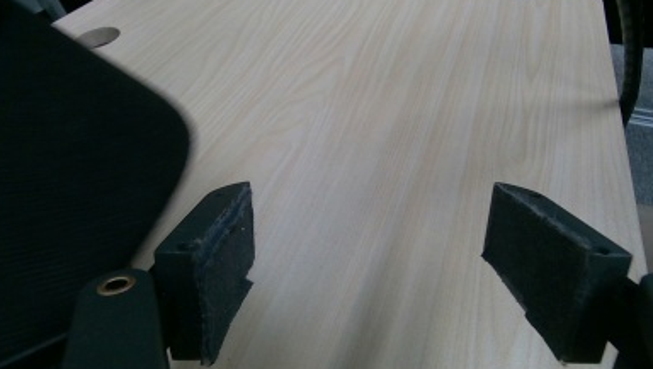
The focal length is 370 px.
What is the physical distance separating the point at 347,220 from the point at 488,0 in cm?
34.5

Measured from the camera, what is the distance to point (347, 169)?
0.857ft

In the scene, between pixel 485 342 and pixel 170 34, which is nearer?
pixel 485 342

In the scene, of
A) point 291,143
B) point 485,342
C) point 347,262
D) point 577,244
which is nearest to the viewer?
point 577,244

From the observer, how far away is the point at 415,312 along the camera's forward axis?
7.53 inches

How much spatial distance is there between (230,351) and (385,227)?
4.33 inches

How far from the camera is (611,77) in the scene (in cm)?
31.1

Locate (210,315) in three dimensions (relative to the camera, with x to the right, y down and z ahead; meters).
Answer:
(-0.023, 0.026, 0.074)

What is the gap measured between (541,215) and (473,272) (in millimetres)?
134

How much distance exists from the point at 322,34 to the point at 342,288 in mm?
284

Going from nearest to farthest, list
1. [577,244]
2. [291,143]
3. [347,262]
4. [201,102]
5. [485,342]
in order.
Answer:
1. [577,244]
2. [485,342]
3. [347,262]
4. [291,143]
5. [201,102]

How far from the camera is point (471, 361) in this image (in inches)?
6.84

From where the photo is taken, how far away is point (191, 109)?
1.047ft

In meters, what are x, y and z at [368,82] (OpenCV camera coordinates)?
(0.037, -0.091, 0.328)

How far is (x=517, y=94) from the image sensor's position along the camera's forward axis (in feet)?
0.994

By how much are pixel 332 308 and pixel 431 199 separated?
95mm

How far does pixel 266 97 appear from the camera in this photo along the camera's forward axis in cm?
32.3

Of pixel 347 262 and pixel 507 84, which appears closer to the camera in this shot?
pixel 347 262

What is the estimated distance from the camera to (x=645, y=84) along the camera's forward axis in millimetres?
1392

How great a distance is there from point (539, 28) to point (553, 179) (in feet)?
0.706

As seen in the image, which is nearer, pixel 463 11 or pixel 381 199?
pixel 381 199

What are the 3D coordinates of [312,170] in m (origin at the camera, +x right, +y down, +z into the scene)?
(-0.010, -0.010, 0.263)

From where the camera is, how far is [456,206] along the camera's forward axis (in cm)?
23.3
